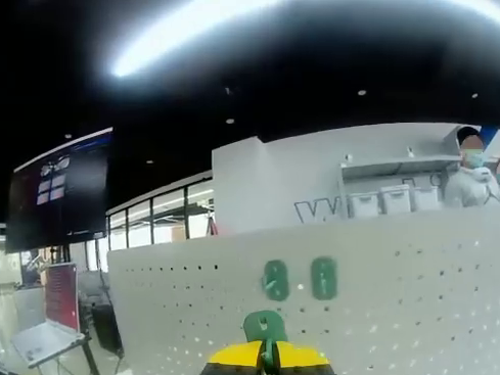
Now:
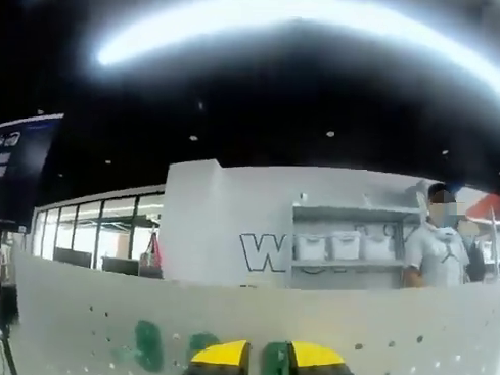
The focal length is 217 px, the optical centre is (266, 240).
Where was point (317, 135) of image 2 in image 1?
[349, 97]
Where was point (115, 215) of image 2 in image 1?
[165, 209]
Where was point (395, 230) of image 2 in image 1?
[441, 179]
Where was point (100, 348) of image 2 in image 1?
[228, 295]
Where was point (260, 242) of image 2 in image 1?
[314, 208]
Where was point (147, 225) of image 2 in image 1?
[201, 211]
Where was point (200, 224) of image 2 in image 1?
[254, 200]
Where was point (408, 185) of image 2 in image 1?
[446, 133]
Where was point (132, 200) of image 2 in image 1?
[181, 192]
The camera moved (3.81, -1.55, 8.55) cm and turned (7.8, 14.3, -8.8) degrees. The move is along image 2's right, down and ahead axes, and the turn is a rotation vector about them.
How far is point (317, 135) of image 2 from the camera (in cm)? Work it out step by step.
Match in image 1: (349, 97)
Lens distortion: too large to triangulate
Depth ≈ 225.1 cm
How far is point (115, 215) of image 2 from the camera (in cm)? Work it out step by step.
Match in image 1: (165, 209)
Lens distortion: too large to triangulate
Depth ≈ 355.6 cm
